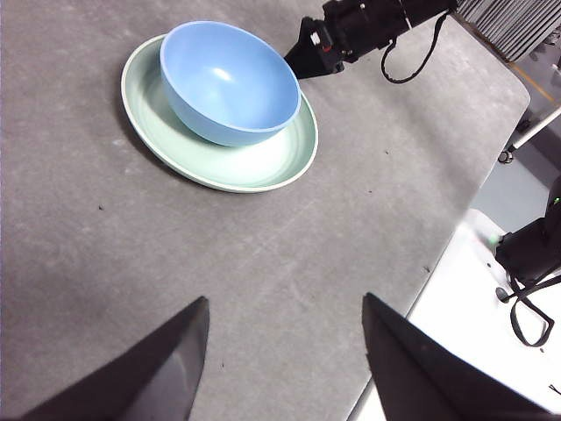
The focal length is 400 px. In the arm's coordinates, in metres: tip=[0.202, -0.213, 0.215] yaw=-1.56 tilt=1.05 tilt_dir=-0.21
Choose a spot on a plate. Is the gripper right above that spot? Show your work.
Plate: at (266, 166)
Going straight down, the gripper lands at: (185, 420)
Gap right in the picture ≈ 0.045 m
Gap up in the picture ≈ 0.238 m
Picture right, in the arm's axes = (cos(yaw), sin(yaw)) = (cos(-1.56), sin(-1.56)) = (0.011, -1.000)
Picture up, in the arm's axes = (-sin(yaw), cos(yaw)) = (1.000, 0.011)
Move = gap right × picture right + gap up × picture up = 0.045 × (0.011, -1.000) + 0.238 × (1.000, 0.011) = (0.238, -0.042) m
Goal = tip + move = (0.202, -0.213) + (0.238, -0.042) = (0.440, -0.255) m
Distance to move = √(0.238² + (-0.042)²) = 0.242 m
Lined up (within 0.02 m)? 0.242 ≥ 0.02, so no
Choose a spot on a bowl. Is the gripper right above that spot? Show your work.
Bowl: at (230, 87)
Going straight down, the gripper lands at: (185, 420)
Gap right in the picture ≈ -0.004 m
Gap up in the picture ≈ 0.325 m
Picture right, in the arm's axes = (cos(yaw), sin(yaw)) = (cos(-1.56), sin(-1.56)) = (0.011, -1.000)
Picture up, in the arm's axes = (-sin(yaw), cos(yaw)) = (1.000, 0.011)
Move = gap right × picture right + gap up × picture up = -0.004 × (0.011, -1.000) + 0.325 × (1.000, 0.011) = (0.325, 0.008) m
Goal = tip + move = (0.202, -0.213) + (0.325, 0.008) = (0.527, -0.205) m
Distance to move = √(0.325² + 0.008²) = 0.325 m
Lined up (within 0.02 m)? 0.325 ≥ 0.02, so no
